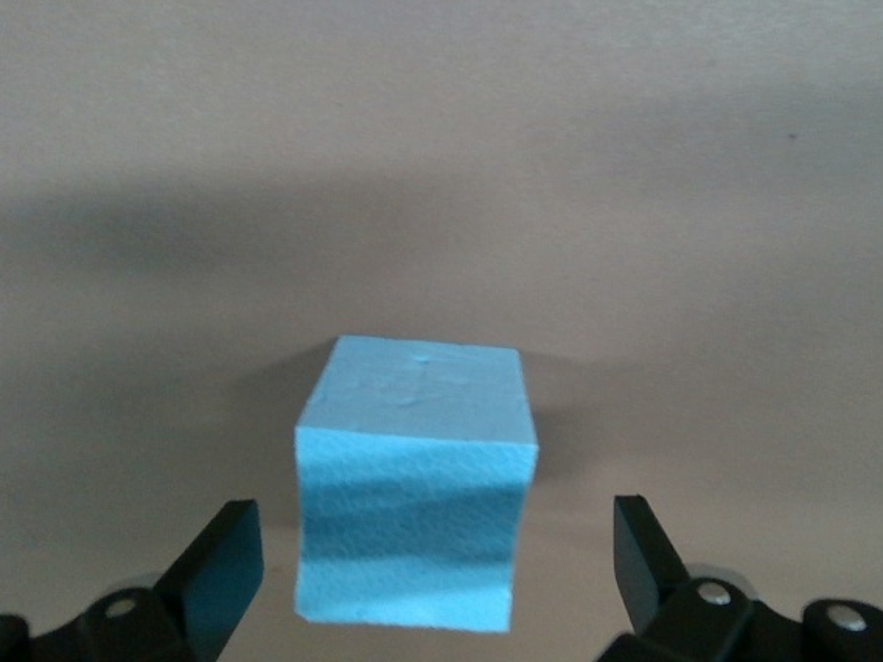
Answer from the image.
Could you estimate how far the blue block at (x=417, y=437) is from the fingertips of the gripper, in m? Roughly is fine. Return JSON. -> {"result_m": 0.04}
